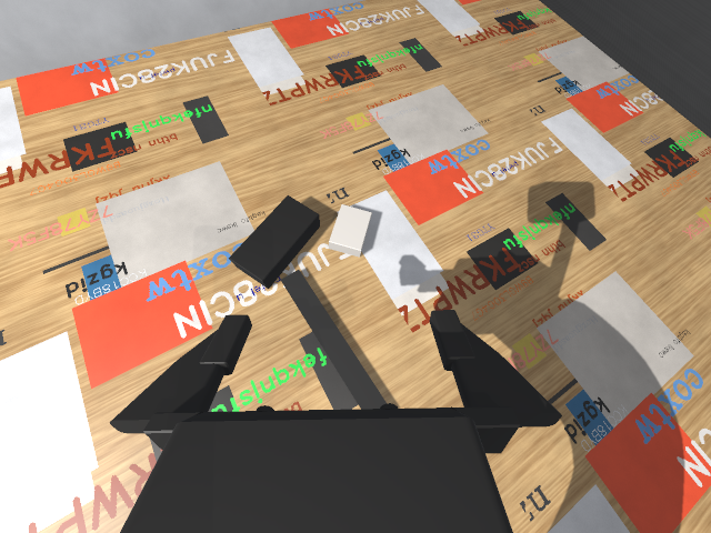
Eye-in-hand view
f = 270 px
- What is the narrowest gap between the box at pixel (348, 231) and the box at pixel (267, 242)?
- ~1.8 centimeters
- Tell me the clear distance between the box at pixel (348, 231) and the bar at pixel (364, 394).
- ~4.1 centimeters
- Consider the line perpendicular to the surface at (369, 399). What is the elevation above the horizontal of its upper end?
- ~90°
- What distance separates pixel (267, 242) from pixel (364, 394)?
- ~17.2 centimeters
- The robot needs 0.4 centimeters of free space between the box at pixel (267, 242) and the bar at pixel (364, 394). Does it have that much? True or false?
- True
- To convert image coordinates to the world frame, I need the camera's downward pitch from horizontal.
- ~68°
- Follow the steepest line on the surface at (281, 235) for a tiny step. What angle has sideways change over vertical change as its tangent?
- ~90°
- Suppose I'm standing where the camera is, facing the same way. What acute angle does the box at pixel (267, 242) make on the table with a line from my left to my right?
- ~57°
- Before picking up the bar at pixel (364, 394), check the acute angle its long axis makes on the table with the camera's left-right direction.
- ~55°
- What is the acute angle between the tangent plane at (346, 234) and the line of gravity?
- ~90°
